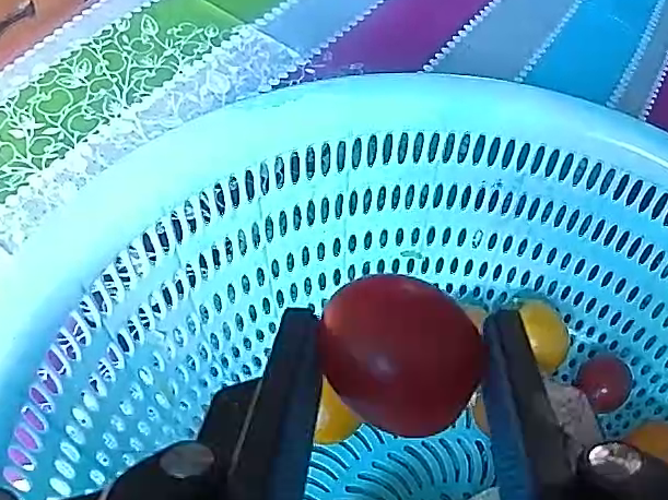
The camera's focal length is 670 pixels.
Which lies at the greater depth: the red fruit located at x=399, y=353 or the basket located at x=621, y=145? The basket
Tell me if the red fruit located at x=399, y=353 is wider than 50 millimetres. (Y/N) N
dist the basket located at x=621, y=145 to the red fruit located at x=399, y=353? 0.205 metres
